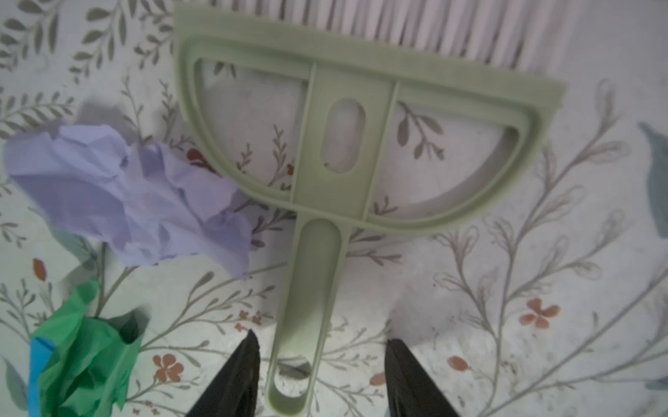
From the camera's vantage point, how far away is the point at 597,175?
80 millimetres

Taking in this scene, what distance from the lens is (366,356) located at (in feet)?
0.34

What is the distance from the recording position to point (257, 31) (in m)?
0.08

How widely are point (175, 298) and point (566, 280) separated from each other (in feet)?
0.48

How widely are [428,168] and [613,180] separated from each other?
0.05 m

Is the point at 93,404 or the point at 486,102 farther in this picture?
the point at 93,404

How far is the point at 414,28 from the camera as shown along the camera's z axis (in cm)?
7.4

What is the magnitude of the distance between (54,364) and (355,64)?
16.5cm

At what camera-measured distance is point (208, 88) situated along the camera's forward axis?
0.269 feet

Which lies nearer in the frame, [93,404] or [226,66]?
[226,66]

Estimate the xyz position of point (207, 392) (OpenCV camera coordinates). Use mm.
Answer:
(-34, 46, 67)

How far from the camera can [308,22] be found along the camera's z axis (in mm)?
77

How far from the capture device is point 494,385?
0.10 meters

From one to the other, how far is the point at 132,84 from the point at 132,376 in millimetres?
122

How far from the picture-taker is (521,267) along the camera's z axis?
0.09 m

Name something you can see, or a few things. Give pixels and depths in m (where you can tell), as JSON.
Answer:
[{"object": "lilac scrap", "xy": [129, 192]}, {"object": "table", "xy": [515, 263], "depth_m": 0.089}, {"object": "green scrap", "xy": [86, 358], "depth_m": 0.108}, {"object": "brush", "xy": [340, 116], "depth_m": 0.082}]

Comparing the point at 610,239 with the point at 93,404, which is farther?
the point at 93,404

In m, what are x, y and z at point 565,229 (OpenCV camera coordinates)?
(0.074, 0.006, 0.085)
